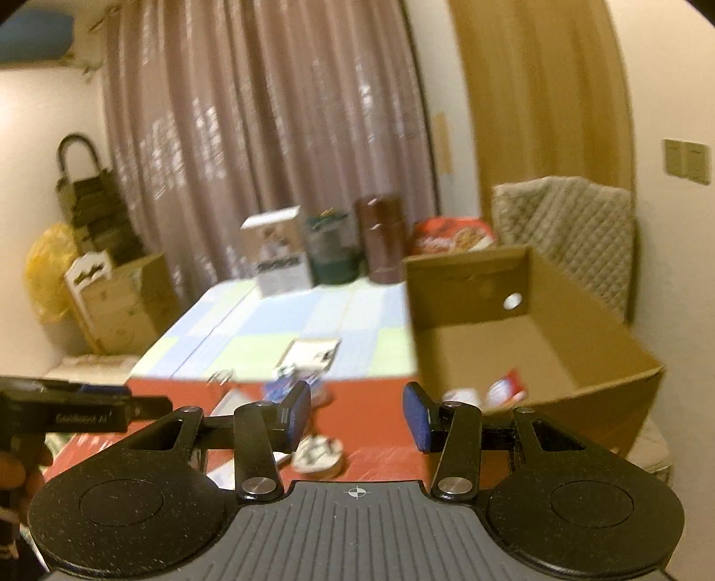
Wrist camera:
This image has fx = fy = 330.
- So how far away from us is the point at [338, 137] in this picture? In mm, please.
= 1432
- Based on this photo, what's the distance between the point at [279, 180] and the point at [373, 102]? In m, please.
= 0.590
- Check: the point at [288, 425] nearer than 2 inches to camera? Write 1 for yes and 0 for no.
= 0
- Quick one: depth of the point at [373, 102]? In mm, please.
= 1327
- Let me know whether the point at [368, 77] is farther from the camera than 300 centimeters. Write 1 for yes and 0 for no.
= 0
